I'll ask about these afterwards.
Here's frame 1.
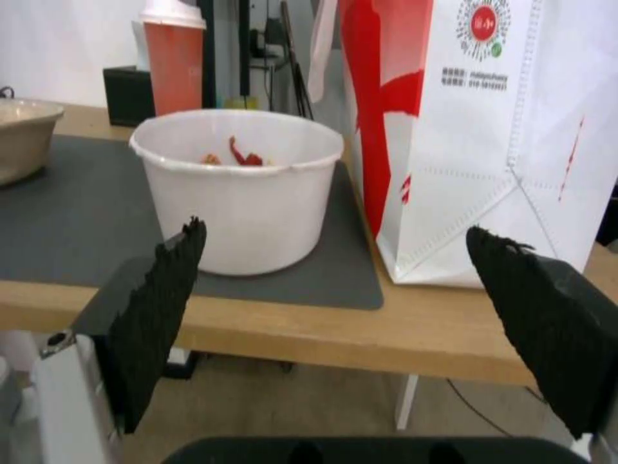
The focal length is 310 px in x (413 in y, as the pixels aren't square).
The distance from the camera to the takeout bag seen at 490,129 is 28.6 centimetres.
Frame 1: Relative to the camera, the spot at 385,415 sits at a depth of 116.2 centimetres.
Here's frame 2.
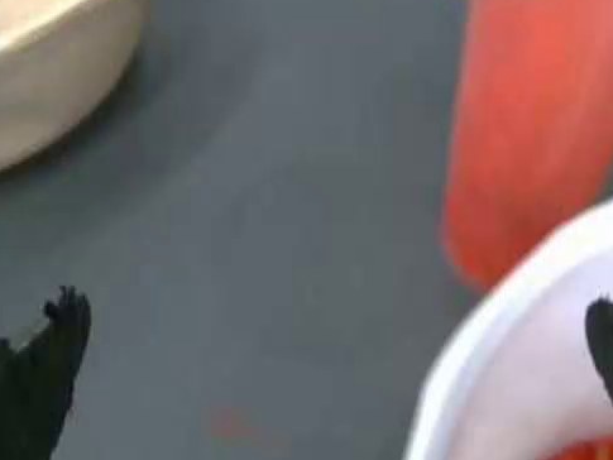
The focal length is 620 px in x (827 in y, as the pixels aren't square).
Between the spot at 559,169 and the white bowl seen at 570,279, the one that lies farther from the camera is the spot at 559,169.
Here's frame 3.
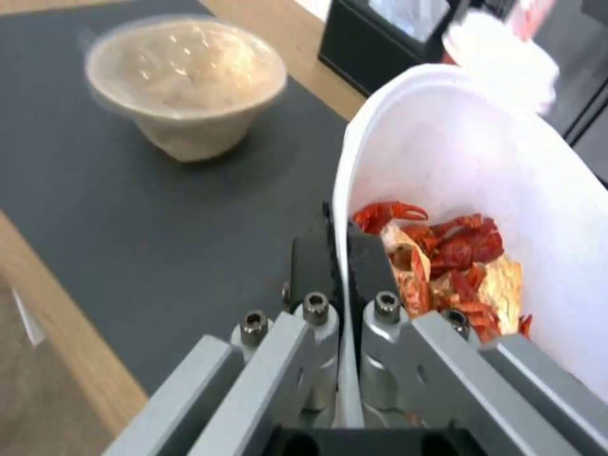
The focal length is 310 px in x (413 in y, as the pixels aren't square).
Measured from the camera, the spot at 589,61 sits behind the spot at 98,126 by 172.8 centimetres.
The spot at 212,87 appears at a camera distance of 38.3 centimetres.
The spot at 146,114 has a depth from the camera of 25.7 centimetres.
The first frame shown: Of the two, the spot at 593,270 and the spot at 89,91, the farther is the spot at 89,91.
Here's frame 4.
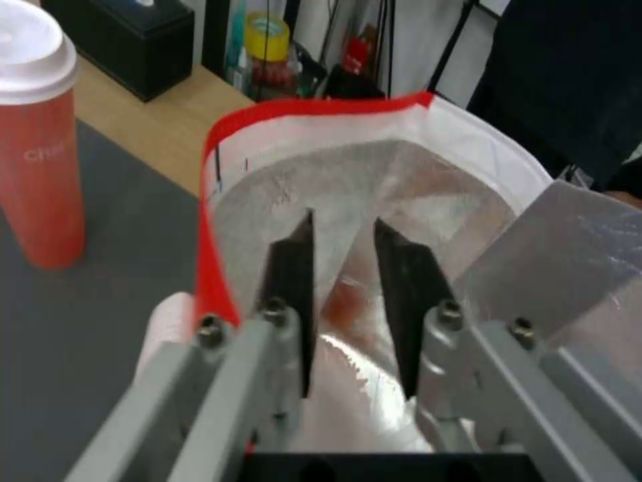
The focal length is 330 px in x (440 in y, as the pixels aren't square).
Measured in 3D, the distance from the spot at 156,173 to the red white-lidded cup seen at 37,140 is 21.0 centimetres.
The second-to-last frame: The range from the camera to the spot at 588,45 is 203.8 centimetres.
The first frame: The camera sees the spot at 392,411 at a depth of 117.8 centimetres.
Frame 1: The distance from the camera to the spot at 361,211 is 47.4 centimetres.
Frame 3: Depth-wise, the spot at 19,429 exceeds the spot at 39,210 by 45.8 centimetres.
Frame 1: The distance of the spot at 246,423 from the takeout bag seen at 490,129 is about 106.6 centimetres.
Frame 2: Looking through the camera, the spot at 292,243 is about 28.2 centimetres away.
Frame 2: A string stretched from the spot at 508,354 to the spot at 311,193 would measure 15.7 centimetres.
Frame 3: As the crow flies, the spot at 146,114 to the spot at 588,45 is 281.6 centimetres.
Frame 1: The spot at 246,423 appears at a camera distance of 109.4 centimetres.
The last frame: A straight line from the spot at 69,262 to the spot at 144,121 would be 22.4 centimetres long.
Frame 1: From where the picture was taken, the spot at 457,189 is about 30.2 centimetres away.
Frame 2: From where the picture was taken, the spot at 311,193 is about 30.0 centimetres away.
